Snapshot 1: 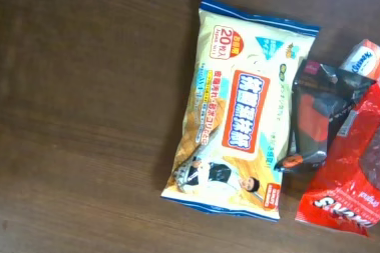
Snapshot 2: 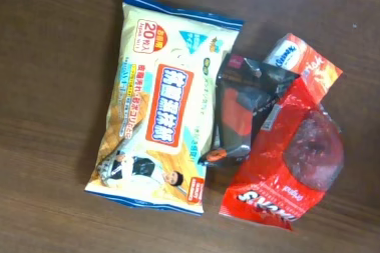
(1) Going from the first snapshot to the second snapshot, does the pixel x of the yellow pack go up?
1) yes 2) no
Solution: 2) no
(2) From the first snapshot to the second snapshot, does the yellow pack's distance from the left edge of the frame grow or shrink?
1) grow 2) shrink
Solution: 2) shrink
